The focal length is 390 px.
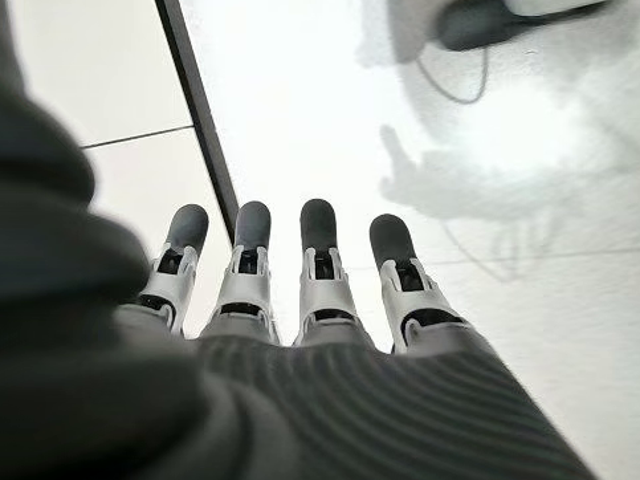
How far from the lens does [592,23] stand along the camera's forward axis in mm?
488

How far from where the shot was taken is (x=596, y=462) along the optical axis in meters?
0.658

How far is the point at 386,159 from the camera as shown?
1.961 feet

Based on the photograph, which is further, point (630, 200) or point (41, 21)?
point (630, 200)

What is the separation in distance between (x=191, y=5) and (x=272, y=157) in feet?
0.920

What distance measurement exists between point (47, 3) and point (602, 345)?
82.1cm

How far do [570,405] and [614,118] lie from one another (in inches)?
15.85

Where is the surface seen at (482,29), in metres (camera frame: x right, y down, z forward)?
(0.195, -0.257, 0.511)

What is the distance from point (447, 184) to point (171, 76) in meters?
0.433

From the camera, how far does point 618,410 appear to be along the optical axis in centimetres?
62.9

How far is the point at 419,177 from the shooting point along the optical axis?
59.2cm

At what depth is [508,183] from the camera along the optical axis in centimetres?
56.4

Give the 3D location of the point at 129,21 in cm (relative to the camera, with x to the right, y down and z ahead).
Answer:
(-26.0, -30.0, 49.7)

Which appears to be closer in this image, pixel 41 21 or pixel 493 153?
pixel 41 21

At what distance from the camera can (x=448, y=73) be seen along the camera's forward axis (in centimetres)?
53.7

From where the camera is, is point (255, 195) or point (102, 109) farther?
point (255, 195)

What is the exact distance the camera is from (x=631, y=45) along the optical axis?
0.489 meters

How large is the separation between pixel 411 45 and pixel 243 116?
272 millimetres

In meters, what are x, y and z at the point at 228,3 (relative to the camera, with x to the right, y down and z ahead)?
(-0.143, -0.373, 0.595)

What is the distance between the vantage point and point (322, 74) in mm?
587

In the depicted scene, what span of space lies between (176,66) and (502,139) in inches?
18.59
